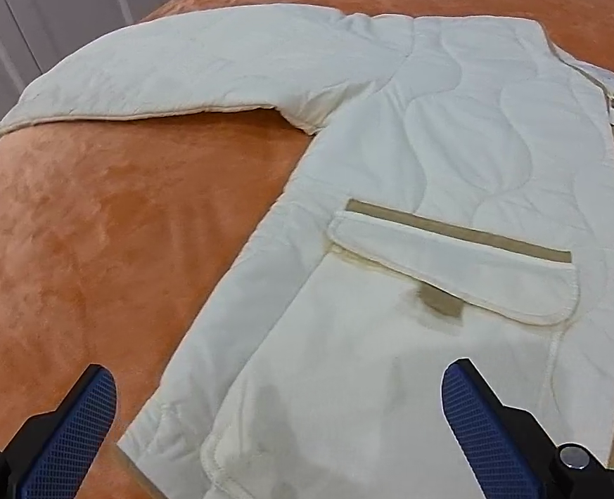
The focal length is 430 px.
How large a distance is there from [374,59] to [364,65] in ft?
0.053

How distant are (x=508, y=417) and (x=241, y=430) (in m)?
0.143

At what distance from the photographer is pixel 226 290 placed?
0.783 ft

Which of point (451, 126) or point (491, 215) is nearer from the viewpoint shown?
point (491, 215)

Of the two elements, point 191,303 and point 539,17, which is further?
point 539,17

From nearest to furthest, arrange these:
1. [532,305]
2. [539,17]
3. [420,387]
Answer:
[420,387]
[532,305]
[539,17]

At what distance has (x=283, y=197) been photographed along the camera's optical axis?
28.2 cm

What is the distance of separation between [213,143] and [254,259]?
135mm

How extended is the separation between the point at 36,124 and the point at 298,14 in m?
0.289

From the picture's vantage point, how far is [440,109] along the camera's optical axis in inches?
12.76

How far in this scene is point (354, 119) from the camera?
1.026 feet

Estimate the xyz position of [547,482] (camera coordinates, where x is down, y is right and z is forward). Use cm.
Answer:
(4.3, 4.6, 6.5)

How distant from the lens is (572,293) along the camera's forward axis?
0.768ft

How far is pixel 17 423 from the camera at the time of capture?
210 mm

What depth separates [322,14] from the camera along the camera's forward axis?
39.7cm

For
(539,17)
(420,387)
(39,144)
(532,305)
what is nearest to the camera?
(420,387)

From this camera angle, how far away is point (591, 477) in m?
0.062

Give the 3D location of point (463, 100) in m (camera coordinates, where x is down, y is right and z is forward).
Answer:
(-0.123, 0.131, 0.333)

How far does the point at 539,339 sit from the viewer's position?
21.8cm

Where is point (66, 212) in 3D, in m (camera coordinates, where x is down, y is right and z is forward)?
(-0.029, -0.186, 0.302)

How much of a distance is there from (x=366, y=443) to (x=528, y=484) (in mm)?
132

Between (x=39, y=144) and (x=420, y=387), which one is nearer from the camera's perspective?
(x=420, y=387)

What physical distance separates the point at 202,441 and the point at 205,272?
11.4 cm
